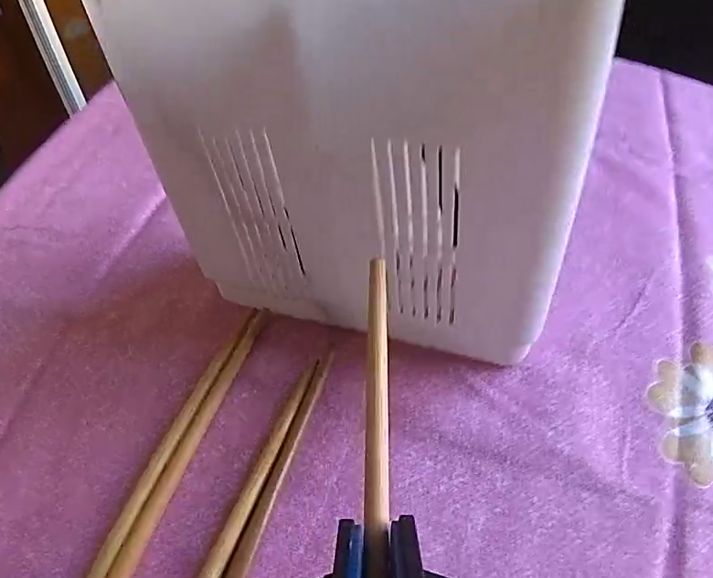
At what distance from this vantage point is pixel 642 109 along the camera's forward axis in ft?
1.055

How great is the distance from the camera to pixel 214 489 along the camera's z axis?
184mm

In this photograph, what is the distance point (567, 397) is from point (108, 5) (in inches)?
7.72

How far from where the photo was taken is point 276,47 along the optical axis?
0.128m

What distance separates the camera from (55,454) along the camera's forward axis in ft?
0.656

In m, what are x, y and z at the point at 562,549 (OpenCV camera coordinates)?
(0.067, 0.081, 0.158)

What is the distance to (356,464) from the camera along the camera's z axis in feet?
0.608

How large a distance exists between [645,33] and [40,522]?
1.417 meters

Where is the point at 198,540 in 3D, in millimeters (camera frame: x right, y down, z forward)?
(-55, 83, 172)

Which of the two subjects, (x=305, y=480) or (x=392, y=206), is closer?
(x=392, y=206)

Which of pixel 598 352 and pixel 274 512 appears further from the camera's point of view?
pixel 598 352

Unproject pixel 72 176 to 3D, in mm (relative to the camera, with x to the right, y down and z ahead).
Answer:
(-183, -81, 332)

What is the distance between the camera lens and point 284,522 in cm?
17.4

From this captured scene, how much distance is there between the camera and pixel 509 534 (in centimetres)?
16.3

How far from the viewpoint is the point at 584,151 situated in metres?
0.128

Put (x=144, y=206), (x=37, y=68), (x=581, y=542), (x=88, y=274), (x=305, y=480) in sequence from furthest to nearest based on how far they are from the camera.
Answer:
(x=37, y=68) → (x=144, y=206) → (x=88, y=274) → (x=305, y=480) → (x=581, y=542)

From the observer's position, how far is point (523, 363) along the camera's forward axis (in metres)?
0.205

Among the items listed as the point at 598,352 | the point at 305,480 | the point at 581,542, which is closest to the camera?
the point at 581,542

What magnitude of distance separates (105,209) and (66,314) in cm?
7.7

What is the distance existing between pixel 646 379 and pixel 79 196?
1.045 ft

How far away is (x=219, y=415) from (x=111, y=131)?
0.844ft

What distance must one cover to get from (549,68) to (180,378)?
176 mm

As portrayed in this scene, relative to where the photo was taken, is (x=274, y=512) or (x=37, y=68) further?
(x=37, y=68)
